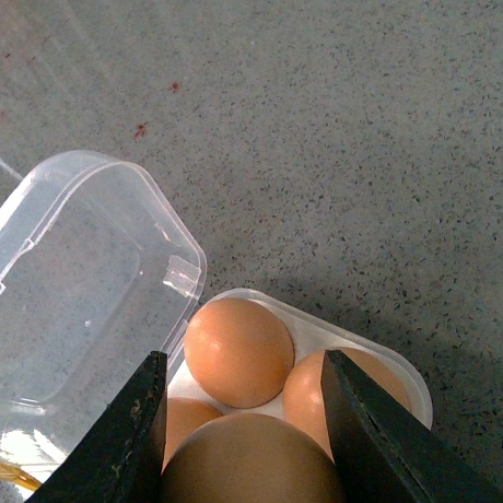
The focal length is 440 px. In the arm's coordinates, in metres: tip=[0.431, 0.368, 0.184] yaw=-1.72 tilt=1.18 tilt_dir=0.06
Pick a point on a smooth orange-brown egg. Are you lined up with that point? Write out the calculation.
Smooth orange-brown egg: pixel (253, 471)
Spot straight below the gripper: (290, 418)
Offset right in the image ≈ 0.007 m, after correcting for the viewing angle (in raw pixels, the point is left of the landing spot)
Offset up in the image ≈ -0.024 m
Image right, in the arm's axes = (cos(yaw), sin(yaw)) = (cos(-1.72), sin(-1.72)) = (-0.149, -0.989)
Image up, in the arm's axes = (-sin(yaw), cos(yaw)) = (0.989, -0.149)
Move = offset right × image right + offset up × image up = 0.007 × (-0.149, -0.989) + (-0.024) × (0.989, -0.149) = (-0.025, -0.003) m
New position = tip + move = (0.431, 0.368) + (-0.025, -0.003) = (0.406, 0.365) m
Distance to move = √((-0.025)² + (-0.003)²) = 0.025 m
Lined up (within 0.02 m)? 0.025 ≥ 0.02, so no
